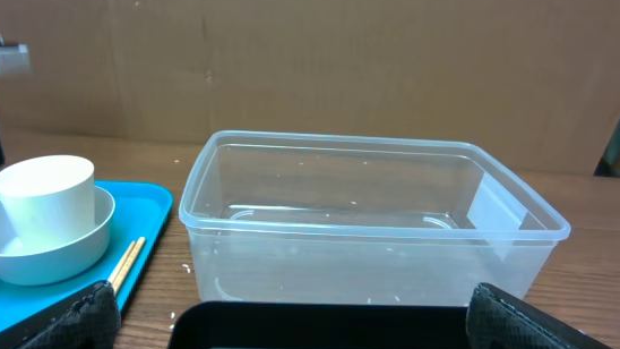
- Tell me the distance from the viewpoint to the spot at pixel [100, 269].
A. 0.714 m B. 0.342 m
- B.
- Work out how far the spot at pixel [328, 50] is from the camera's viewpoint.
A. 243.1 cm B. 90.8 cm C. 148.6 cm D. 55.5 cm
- D.
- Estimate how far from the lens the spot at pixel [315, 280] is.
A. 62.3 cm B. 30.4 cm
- B.
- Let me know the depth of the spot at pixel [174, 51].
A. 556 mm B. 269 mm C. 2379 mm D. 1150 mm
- A.
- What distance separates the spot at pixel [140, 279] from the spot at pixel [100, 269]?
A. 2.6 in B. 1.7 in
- B.
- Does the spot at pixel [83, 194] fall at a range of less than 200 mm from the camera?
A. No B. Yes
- A.
